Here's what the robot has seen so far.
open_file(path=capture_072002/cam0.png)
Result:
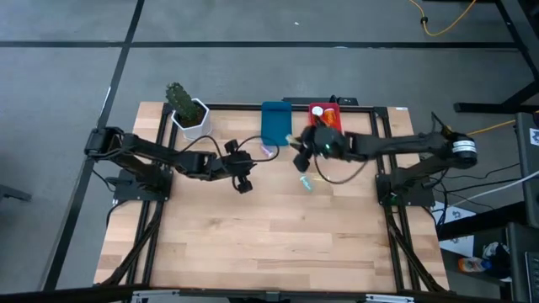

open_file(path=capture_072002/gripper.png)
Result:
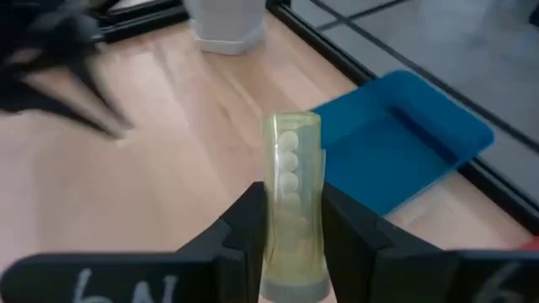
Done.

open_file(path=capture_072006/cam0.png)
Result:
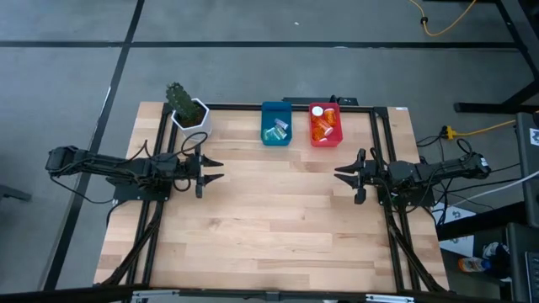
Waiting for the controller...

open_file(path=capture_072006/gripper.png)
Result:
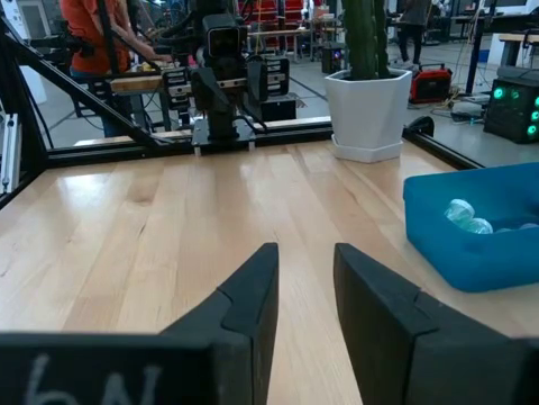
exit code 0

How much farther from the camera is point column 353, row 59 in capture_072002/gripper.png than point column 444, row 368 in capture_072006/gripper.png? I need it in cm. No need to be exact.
37
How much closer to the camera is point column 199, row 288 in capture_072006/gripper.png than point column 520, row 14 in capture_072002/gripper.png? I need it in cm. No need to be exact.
182
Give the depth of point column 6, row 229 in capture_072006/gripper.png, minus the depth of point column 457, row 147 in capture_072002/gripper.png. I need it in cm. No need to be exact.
18
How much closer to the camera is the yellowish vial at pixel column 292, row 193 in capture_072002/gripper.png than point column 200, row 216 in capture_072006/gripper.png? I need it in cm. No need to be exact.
40
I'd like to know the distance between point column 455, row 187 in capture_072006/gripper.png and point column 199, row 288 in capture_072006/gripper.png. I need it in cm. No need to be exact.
31
